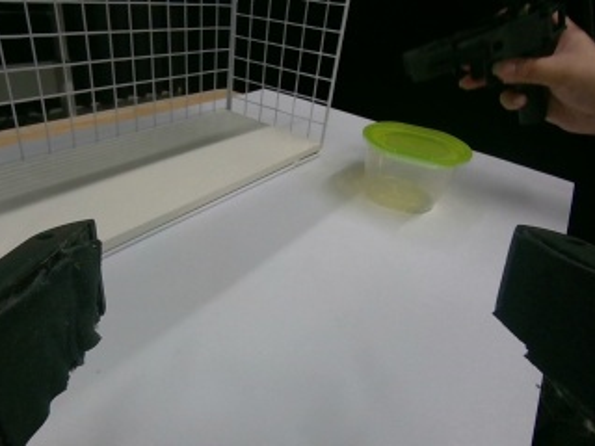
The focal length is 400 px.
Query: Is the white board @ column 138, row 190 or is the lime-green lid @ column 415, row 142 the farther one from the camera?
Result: The lime-green lid
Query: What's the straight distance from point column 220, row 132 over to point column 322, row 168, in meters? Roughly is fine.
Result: About 0.13 m
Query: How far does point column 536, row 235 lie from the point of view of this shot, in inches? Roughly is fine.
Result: About 3 in
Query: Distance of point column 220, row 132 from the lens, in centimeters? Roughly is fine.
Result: About 47 cm
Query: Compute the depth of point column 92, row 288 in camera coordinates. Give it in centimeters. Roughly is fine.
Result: About 8 cm
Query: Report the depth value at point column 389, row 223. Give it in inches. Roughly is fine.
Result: About 15 in
